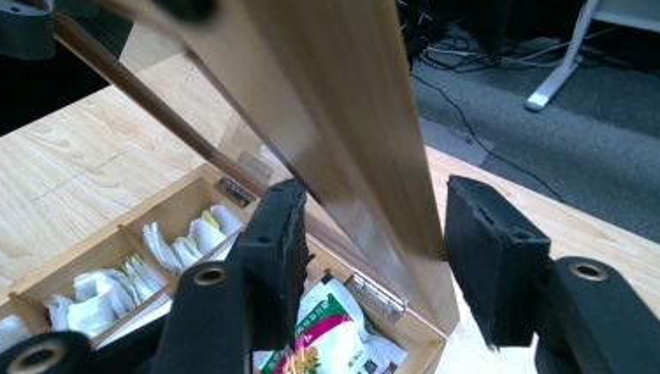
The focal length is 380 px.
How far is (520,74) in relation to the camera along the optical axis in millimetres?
1699

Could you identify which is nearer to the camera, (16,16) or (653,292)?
(16,16)

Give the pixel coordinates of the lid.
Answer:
(325, 81)

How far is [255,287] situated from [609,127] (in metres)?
1.747

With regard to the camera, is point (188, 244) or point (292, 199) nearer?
point (292, 199)

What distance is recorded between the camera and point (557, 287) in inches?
2.50

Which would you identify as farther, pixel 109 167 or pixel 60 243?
pixel 109 167

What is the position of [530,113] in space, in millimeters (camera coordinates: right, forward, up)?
(816, 1505, 300)

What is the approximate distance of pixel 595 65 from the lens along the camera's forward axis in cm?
171.0

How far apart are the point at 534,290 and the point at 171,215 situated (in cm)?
28.6

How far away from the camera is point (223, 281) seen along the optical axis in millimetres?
66

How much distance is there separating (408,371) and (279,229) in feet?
0.517

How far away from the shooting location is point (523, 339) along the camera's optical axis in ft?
0.248

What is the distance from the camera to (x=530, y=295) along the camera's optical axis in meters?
0.071

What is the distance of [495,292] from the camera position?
73mm

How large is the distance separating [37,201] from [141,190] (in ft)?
0.353

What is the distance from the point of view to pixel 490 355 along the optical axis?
0.269m

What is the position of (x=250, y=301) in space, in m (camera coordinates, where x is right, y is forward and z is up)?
(-0.014, 0.069, -0.020)
